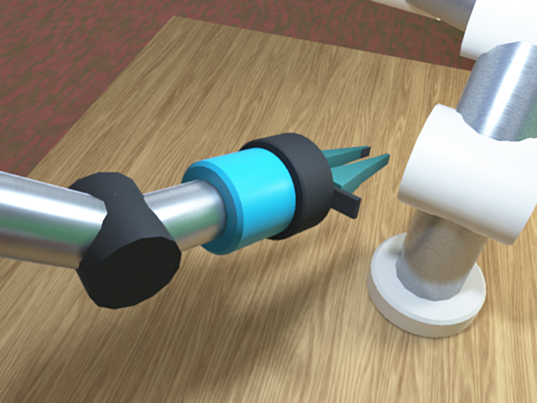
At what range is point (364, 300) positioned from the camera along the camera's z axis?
645 millimetres

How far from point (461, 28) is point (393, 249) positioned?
0.270 m

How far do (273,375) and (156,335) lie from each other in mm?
142

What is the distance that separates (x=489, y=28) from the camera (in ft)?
1.547

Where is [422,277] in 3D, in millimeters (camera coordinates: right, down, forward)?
(173, 85, 588)

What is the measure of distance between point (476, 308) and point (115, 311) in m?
0.421

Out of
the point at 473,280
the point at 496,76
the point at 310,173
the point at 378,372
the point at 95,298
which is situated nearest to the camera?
the point at 95,298

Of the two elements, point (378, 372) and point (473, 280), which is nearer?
point (378, 372)

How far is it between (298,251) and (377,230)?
119mm

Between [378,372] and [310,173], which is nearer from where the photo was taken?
[310,173]

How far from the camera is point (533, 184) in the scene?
0.454m

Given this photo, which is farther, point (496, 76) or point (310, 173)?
point (496, 76)

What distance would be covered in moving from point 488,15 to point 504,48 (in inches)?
1.30

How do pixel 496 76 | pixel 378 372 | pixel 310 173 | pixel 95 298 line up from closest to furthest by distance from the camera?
pixel 95 298 < pixel 310 173 < pixel 496 76 < pixel 378 372

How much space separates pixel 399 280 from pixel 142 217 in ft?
1.354

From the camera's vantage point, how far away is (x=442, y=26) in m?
3.104

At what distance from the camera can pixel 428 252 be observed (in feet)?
1.841

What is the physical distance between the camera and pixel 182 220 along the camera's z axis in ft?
1.047

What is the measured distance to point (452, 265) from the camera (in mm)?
559

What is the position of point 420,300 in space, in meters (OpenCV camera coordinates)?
(0.177, 0.115, 0.607)

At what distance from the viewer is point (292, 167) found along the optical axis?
1.222ft

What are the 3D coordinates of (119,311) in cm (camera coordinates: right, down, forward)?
(-17.6, 13.0, 61.6)

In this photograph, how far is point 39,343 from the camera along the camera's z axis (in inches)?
22.94
